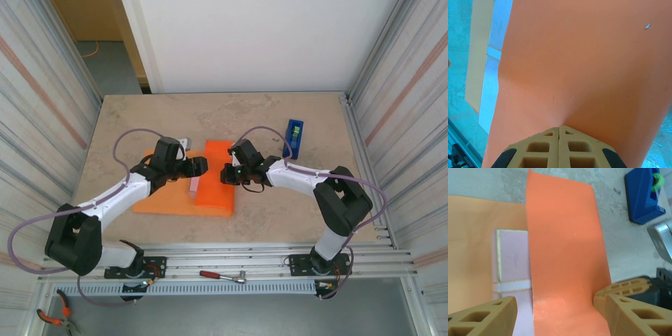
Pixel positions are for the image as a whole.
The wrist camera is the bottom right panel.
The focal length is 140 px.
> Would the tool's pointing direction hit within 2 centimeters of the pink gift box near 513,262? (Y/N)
N.
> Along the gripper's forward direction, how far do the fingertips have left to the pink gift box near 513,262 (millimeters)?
Around 46 millimeters.
